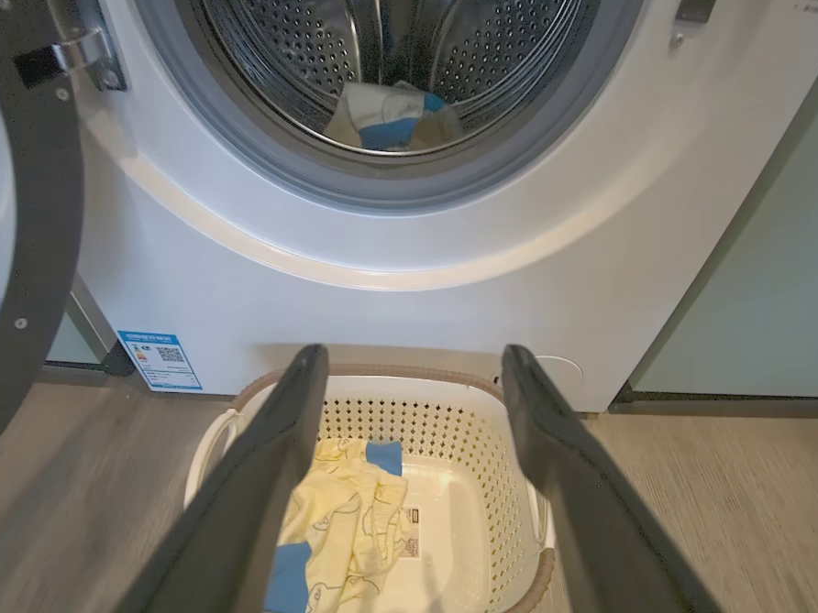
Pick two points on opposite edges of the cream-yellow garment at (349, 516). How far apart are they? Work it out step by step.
True size ≈ 14.1 cm
Endpoints: (308, 602), (375, 465)
Size in pixels = √((375 − 308)² + (602 − 465)²) = 153 px
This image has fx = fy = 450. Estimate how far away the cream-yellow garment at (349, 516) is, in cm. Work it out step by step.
Distance = focal length × true size / size in pixels = 450 × 14.1 / 153 = 41.5 cm
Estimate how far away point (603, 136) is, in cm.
34.4
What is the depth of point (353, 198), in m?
0.390
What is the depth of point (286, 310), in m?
0.459
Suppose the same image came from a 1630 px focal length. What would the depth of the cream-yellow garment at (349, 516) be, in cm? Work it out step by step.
Distance = focal length × true size / size in pixels = 1630 × 14.1 / 153 = 150.2 cm
